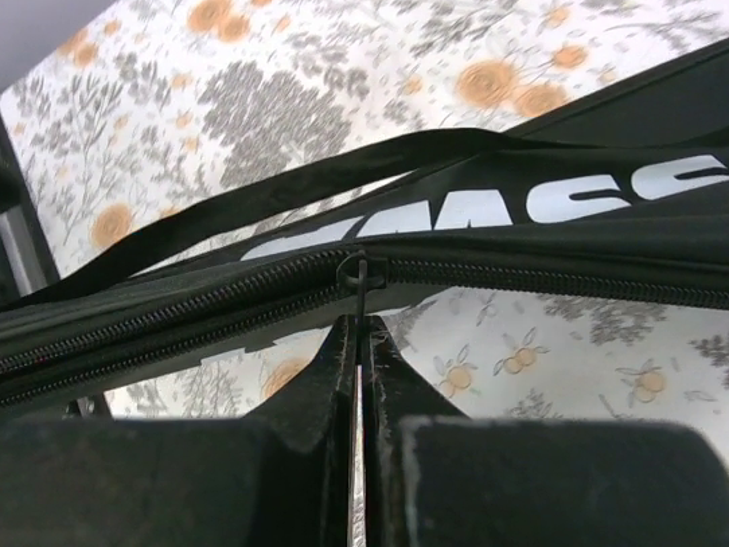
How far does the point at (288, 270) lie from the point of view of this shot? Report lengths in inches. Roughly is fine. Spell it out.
Five inches
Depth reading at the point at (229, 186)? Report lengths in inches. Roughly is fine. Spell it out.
Fifteen inches
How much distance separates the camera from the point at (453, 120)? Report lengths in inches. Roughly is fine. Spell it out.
Fourteen inches
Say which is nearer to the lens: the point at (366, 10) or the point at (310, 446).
The point at (310, 446)
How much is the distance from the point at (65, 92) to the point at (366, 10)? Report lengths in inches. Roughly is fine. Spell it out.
Twelve inches
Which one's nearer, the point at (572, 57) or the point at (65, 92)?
The point at (572, 57)
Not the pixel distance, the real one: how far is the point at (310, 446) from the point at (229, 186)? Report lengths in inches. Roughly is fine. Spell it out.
Fifteen inches
